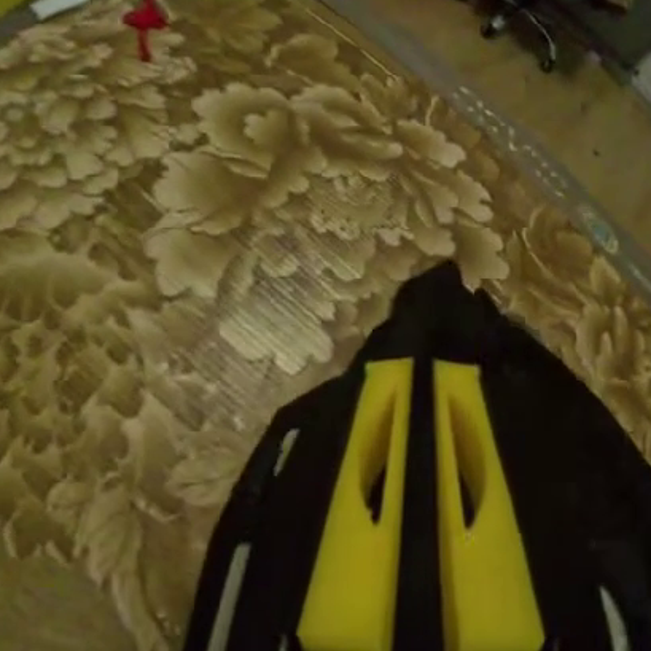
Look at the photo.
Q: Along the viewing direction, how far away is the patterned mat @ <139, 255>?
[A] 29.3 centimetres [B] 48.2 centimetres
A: [B]
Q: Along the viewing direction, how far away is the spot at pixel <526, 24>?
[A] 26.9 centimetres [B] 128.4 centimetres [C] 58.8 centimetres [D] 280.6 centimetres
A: [D]
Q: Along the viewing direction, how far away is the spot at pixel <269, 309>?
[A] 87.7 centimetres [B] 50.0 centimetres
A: [B]
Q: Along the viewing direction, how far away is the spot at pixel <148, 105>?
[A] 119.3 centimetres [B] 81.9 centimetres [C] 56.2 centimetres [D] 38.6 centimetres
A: [C]
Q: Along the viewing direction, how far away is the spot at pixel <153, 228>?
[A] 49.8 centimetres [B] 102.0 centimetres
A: [A]
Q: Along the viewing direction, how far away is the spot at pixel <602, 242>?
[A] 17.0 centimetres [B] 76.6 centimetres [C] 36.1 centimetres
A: [B]
